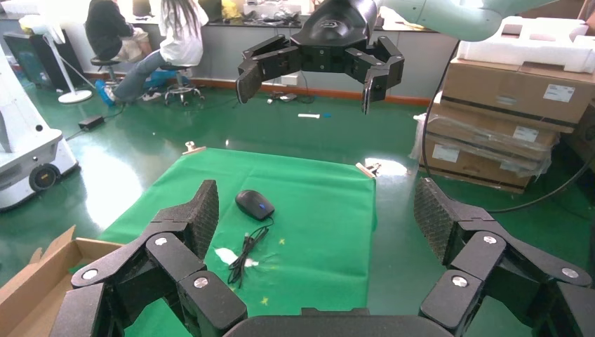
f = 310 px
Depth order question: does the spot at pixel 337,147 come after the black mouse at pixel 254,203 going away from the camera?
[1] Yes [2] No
1
